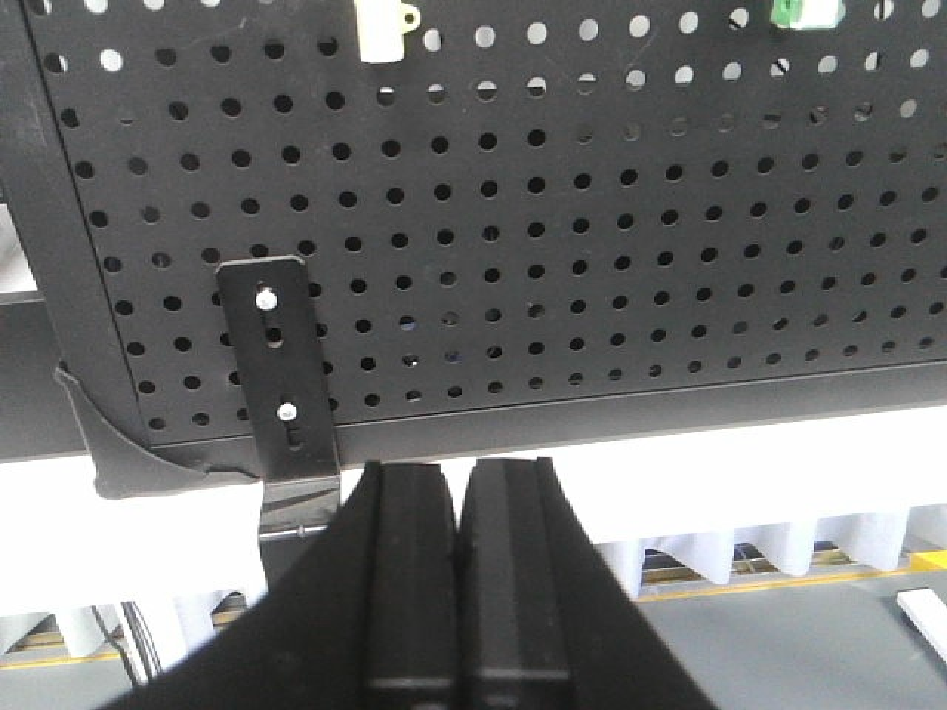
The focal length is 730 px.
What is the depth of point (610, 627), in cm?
7.2
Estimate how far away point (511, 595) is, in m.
0.078
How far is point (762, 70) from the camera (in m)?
0.237
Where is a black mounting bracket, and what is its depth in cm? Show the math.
Location: (278, 372)
Endpoints: (239, 377), (323, 361)
Size in the image = sqrt((323 - 239)^2 + (377 - 361)^2) = 86 px
True size: about 3.1 cm
Depth = focal length * true size / size in the image = 730 * 3.1 / 86 = 26.3 cm
